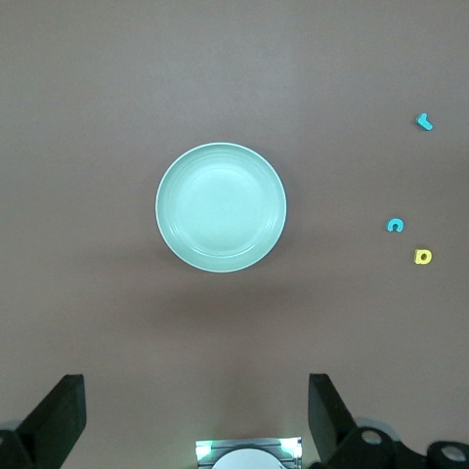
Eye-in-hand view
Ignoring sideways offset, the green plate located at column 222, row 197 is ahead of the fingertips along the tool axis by 43 cm.
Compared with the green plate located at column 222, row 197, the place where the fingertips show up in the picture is lower.
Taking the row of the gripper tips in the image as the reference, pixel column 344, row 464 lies below it.
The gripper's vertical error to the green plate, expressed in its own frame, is 9 cm up.
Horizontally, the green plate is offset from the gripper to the right.
